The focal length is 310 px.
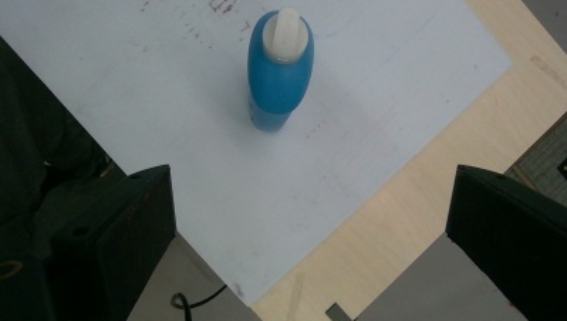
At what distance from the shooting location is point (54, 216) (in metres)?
0.494

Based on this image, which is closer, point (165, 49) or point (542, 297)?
point (542, 297)

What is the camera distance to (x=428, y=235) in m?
0.428

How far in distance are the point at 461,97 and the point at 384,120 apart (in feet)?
0.379

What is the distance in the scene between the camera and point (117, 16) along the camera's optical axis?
39.3cm

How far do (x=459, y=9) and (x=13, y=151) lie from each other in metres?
0.711

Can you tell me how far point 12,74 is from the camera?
45.0cm

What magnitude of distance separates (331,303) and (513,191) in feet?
1.258

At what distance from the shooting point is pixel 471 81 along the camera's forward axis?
43.2cm

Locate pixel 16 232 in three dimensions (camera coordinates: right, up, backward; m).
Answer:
(-0.420, -0.113, -0.479)

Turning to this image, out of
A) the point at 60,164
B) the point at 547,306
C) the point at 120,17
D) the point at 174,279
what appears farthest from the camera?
the point at 174,279

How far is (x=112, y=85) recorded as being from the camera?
39.1 centimetres

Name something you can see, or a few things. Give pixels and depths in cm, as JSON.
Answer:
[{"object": "bottle", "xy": [279, 70], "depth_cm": 23.3}]

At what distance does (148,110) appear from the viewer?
395 mm

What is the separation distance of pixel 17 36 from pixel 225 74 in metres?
0.262

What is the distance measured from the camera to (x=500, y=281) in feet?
0.254

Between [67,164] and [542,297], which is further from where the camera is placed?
[67,164]

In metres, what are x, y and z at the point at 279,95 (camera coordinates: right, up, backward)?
(-0.003, 0.052, -0.247)
